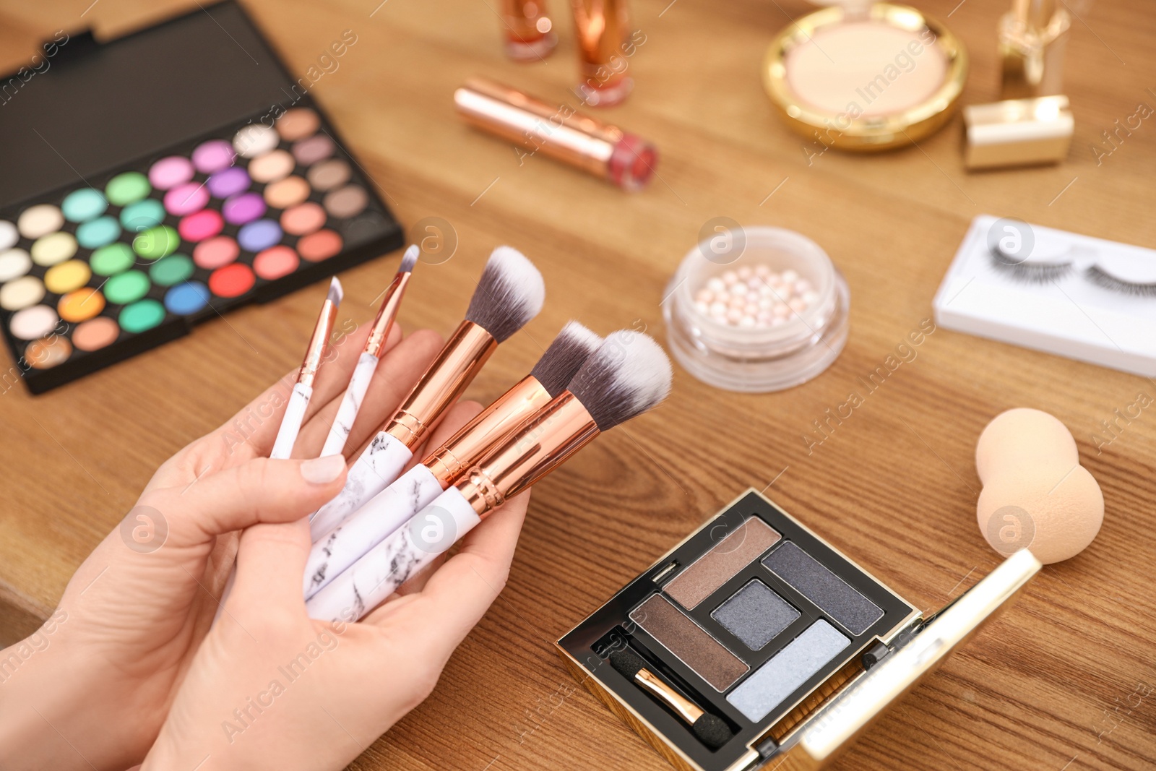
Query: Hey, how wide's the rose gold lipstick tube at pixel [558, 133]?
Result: 2.2 cm
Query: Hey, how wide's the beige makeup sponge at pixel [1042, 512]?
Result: 4.1 cm
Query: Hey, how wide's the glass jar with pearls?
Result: 6.9 cm
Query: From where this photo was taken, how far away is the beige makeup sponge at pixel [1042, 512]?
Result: 49.2 cm
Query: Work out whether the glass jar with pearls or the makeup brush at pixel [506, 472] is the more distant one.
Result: the glass jar with pearls
